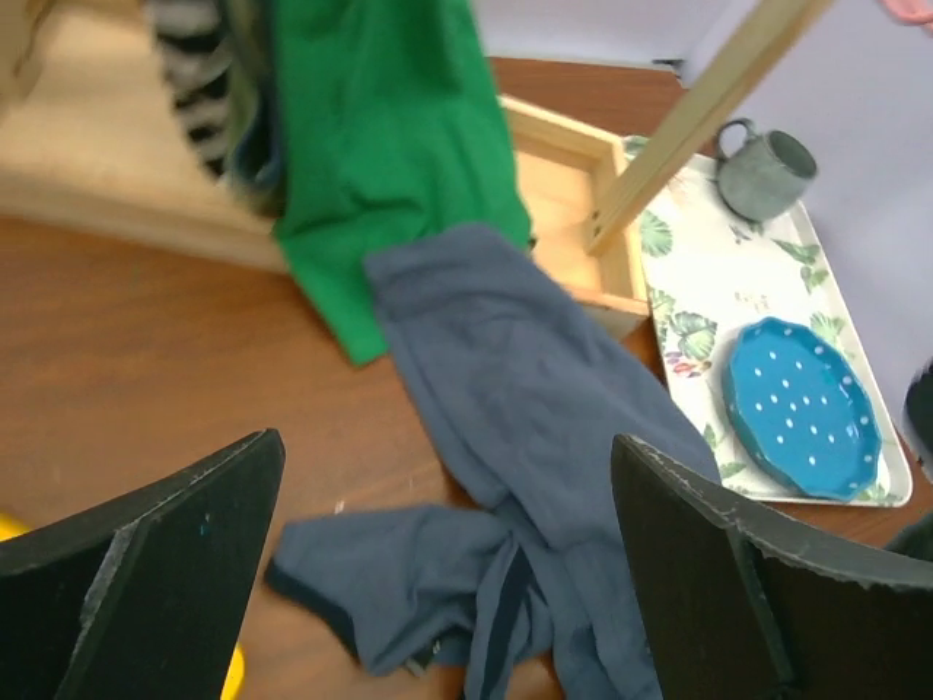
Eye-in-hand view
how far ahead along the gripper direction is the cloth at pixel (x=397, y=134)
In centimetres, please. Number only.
31.9
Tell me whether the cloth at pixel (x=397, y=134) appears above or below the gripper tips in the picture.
above
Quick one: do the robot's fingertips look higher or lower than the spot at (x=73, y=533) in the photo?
higher
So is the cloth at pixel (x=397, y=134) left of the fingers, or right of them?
left
